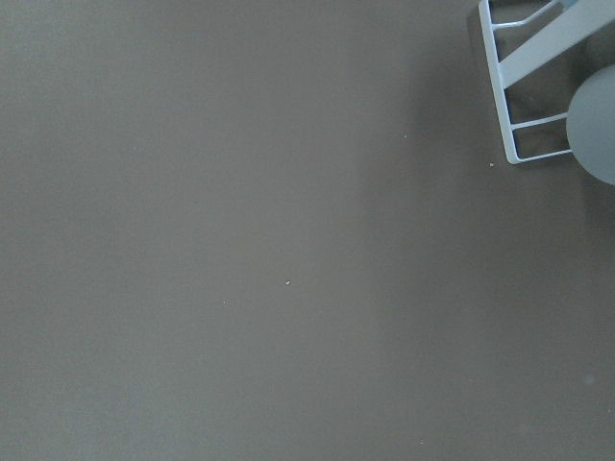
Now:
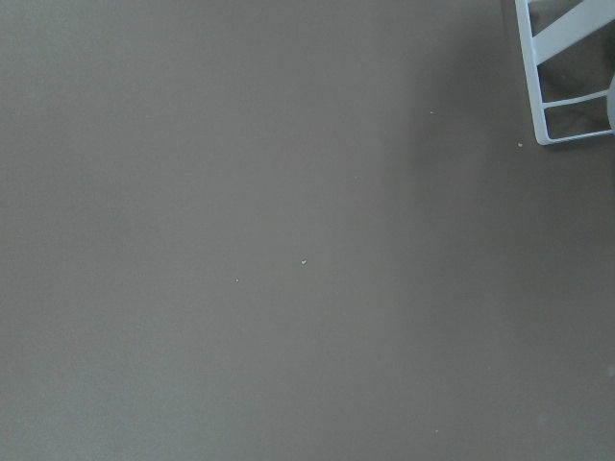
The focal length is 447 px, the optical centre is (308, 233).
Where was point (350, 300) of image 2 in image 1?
[333, 316]
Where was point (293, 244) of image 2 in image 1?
[277, 264]
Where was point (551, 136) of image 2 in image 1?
[520, 156]
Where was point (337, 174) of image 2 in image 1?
[318, 196]
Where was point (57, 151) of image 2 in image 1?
[48, 180]
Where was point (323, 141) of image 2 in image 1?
[303, 165]
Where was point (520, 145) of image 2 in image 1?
[491, 164]
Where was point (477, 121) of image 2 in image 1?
[449, 143]
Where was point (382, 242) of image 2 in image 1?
[363, 260]
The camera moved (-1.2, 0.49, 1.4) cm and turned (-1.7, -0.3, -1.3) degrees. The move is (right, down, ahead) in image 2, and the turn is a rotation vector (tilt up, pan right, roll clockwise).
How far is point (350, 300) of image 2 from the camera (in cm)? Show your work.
Same point in image 1: (333, 316)
Lens distortion: small
Corrected for the turn = (333, 316) rotated by (1.7, 0.3, 1.3) degrees = (333, 303)
Parallax in x = 333 − 350 = -17 px
Pixels from centre = 333 − 308 = 25 px
Depth = (focal length × move right − pixels from centre × move ahead) ÷ parallax = (447 × (-1.2) − 25 × 1.4) ÷ (-17) = (-536.4 − 35) ÷ (-17) = -571.4 ÷ (-17) = 33.6 cm
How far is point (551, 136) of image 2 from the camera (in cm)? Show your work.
Same point in image 1: (520, 156)
Lens distortion: small
Corrected for the turn = (520, 156) rotated by (1.7, 0.3, 1.3) degrees = (526, 147)
Parallax in x = 526 − 551 = -25 px
Pixels from centre = 526 − 308 = 218 px
Depth = (focal length × move right − pixels from centre × move ahead) ÷ parallax = (447 × (-1.2) − 218 × 1.4) ÷ (-25) = (-536.4 − 305.2) ÷ (-25) = -841.6 ÷ (-25) = 33.7 cm
